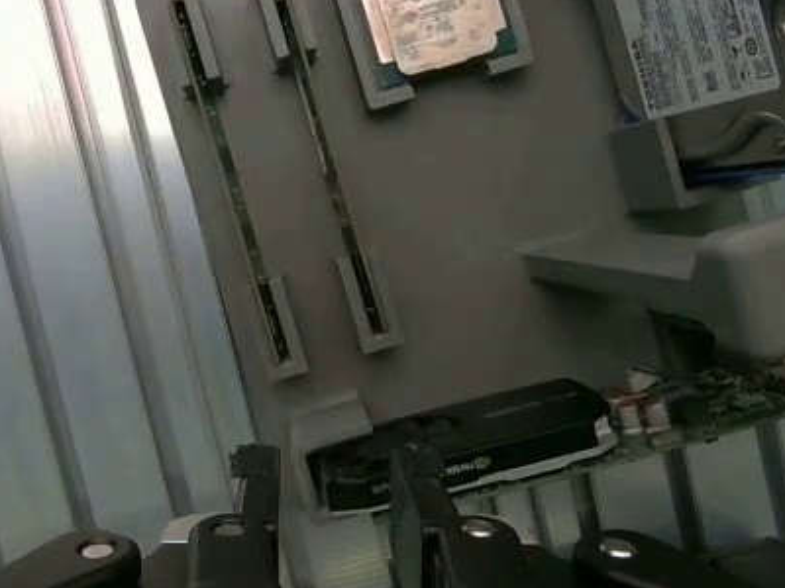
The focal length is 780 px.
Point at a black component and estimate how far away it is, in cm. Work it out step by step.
Position in the image: (536, 424)
Endpoints: (320, 484), (607, 404)
Span in the image = √((607 - 320)² + (484 - 404)²) = 298 px
True span ≈ 9.1 cm
Distance from the camera = focal length × true span / span in the image = 780 × 9.1 / 298 = 23.8 cm
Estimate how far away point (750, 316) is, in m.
0.165
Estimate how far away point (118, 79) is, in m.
0.303
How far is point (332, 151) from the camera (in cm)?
29.6
